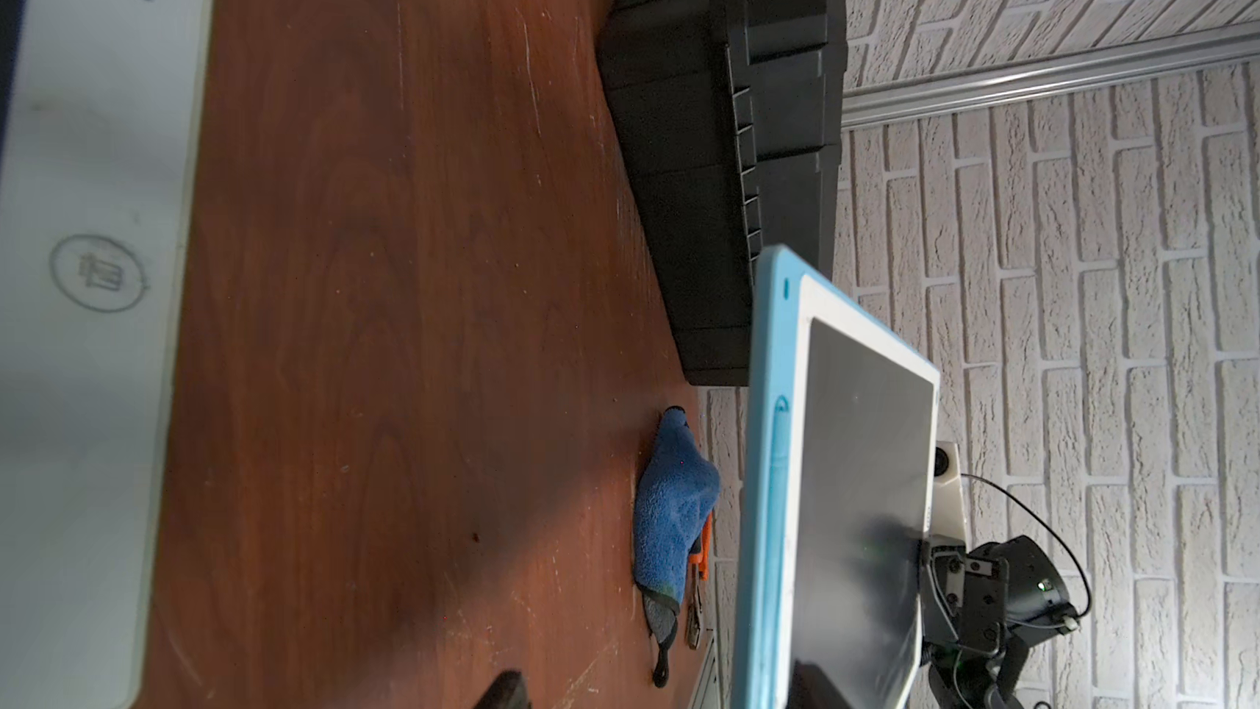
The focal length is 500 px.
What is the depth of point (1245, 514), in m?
0.613
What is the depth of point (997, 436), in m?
0.688
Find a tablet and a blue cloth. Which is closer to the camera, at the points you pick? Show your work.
Tablet: at (819, 483), depth ≈ 13.9 cm
Blue cloth: at (677, 492), depth ≈ 42.8 cm
Depths: 13.9 < 42.8
Closer to the camera: tablet
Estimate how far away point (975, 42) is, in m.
0.627
